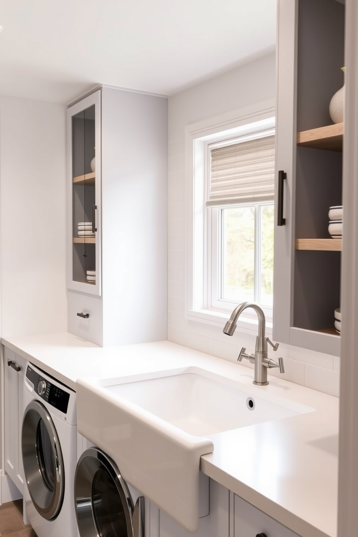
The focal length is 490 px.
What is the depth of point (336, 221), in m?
1.381
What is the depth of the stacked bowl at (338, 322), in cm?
139.8
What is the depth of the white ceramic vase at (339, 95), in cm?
138.7
